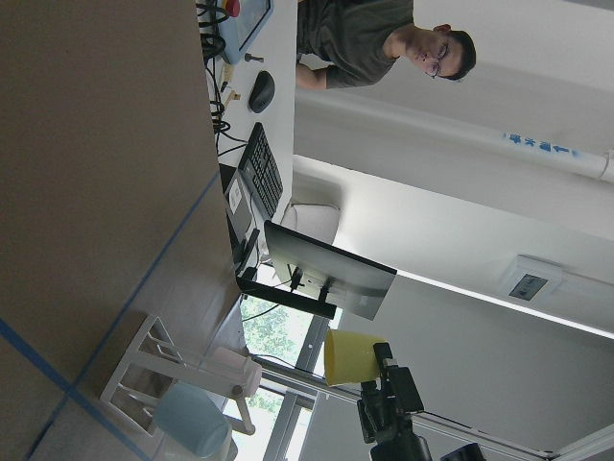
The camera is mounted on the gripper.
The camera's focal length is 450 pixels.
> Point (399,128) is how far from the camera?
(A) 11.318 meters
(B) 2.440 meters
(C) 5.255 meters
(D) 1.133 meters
B
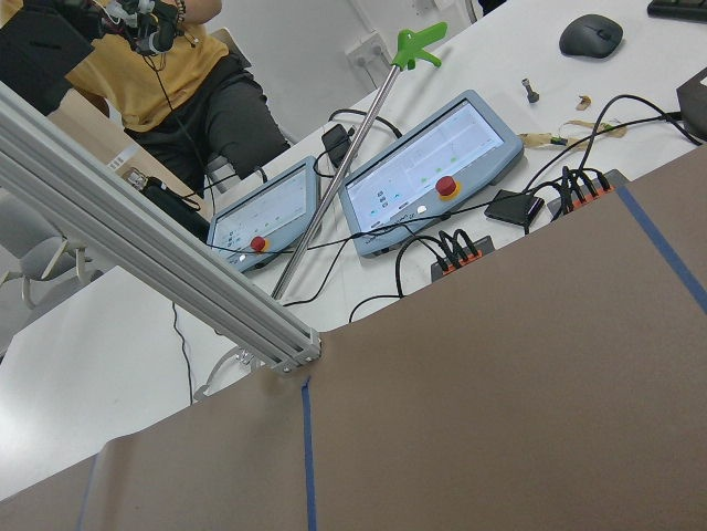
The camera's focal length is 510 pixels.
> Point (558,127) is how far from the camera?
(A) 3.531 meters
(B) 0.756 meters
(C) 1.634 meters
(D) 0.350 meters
B
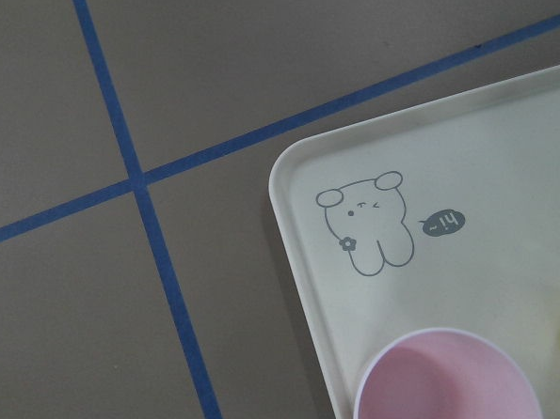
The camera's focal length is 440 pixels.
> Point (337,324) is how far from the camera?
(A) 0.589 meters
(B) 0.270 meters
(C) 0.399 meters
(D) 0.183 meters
B
